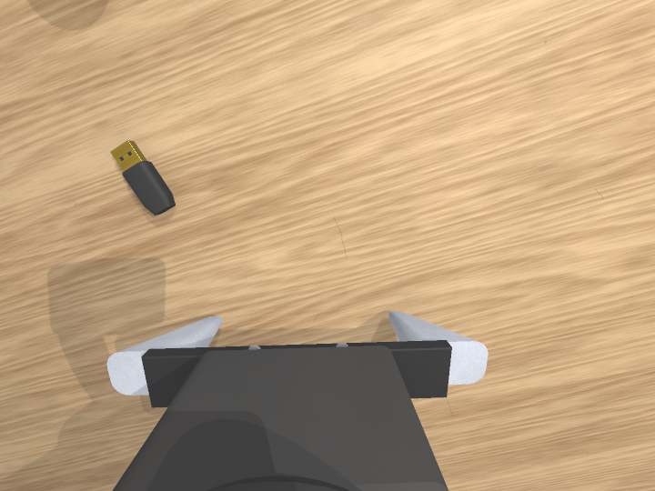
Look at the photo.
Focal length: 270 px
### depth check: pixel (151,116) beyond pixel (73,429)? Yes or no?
no

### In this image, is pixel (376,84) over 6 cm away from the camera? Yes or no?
yes

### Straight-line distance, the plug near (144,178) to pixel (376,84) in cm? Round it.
13 cm

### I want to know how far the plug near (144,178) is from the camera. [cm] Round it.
14 cm

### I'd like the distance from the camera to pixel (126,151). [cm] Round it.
14 cm

